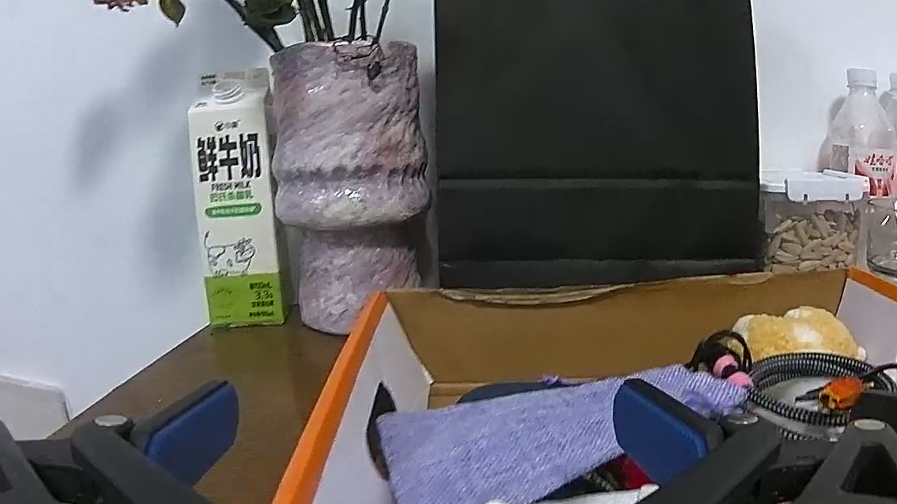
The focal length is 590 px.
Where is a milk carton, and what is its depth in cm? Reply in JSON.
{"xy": [234, 201], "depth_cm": 51.3}
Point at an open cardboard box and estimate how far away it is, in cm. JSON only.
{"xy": [352, 374], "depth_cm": 25.0}
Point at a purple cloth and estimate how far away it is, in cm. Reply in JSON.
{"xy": [502, 445], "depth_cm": 22.4}
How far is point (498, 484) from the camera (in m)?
0.203
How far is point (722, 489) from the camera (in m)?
0.071
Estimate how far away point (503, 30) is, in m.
0.439
